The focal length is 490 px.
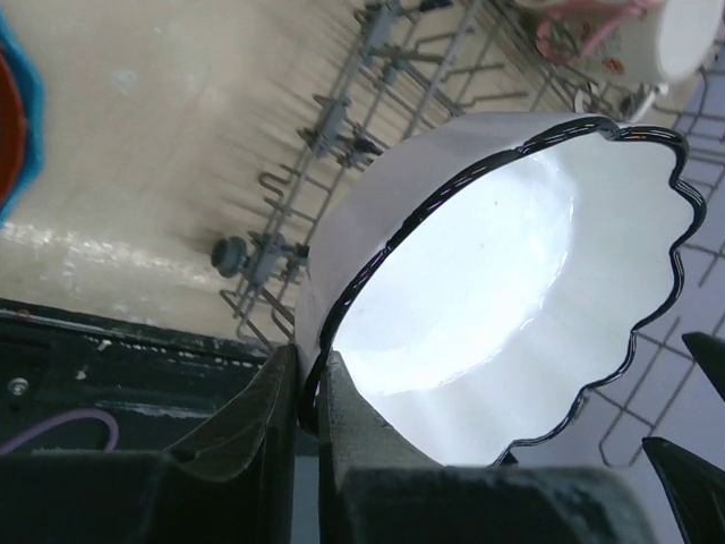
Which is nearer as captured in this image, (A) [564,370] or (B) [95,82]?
(A) [564,370]

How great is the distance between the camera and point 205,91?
363mm

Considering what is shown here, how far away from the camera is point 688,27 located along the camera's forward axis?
435 mm

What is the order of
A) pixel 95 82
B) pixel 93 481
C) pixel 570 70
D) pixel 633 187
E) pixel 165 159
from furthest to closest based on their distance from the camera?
pixel 570 70
pixel 165 159
pixel 95 82
pixel 633 187
pixel 93 481

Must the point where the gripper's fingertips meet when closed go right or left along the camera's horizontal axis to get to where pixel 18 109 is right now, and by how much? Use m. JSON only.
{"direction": "left", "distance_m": 0.187}

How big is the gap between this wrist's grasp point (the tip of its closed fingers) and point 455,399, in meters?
0.08

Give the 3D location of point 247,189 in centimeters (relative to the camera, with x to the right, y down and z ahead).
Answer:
(-10.0, -7.1, 41.7)

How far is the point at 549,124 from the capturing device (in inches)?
4.83

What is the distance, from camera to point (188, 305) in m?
0.43

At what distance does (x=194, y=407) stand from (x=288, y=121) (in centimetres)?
28.9

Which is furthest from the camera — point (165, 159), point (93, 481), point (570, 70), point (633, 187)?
point (570, 70)

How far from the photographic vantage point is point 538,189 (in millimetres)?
172

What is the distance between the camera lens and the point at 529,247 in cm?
18.7

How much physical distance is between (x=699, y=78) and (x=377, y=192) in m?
0.92

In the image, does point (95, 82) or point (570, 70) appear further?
point (570, 70)

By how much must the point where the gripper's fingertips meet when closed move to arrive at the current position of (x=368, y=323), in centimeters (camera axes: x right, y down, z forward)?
(1.7, -0.7, 2.7)

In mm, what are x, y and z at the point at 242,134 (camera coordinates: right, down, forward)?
(-98, -112, 394)

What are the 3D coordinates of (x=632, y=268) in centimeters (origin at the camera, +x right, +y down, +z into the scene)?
(9.6, -0.1, 17.8)

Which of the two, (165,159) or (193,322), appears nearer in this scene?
(165,159)

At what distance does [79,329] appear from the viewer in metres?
0.38

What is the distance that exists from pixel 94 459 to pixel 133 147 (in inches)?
14.39

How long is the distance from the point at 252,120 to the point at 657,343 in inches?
28.95

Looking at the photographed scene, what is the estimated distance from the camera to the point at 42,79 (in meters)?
0.30

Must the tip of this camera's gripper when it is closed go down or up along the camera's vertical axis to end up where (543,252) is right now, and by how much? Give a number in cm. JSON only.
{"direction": "up", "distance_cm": 3.3}

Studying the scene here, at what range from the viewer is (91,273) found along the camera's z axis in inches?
14.50

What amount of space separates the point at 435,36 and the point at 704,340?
0.33m
